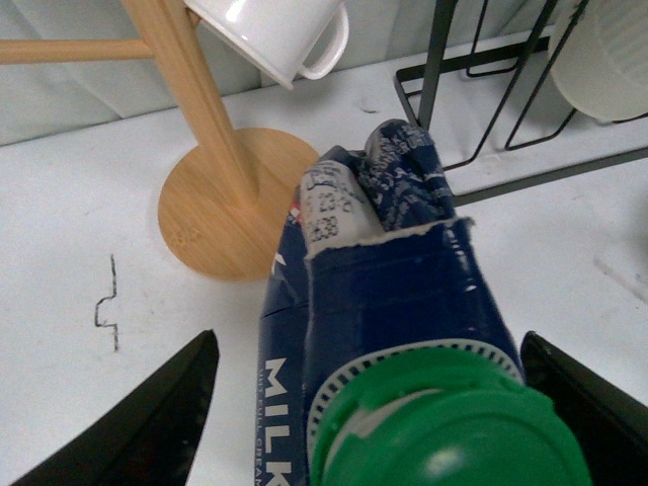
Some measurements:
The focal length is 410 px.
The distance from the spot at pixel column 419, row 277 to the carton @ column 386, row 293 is 0.5cm.
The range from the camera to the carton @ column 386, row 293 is 6.1cm.
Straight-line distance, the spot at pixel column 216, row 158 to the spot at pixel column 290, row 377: 15.3cm.
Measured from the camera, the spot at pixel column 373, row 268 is 6.3cm away.
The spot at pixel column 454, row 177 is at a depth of 29.7cm.
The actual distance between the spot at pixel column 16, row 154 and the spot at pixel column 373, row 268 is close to 39.1cm.
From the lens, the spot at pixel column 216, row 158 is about 23.5cm away.
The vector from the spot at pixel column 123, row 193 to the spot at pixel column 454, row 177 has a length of 25.3cm.
